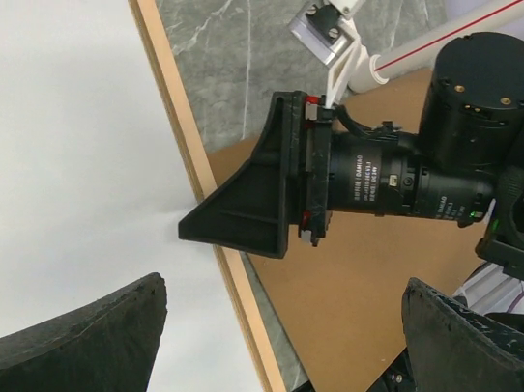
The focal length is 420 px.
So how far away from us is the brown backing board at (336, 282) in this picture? 0.463 meters
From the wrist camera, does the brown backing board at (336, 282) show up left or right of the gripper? right
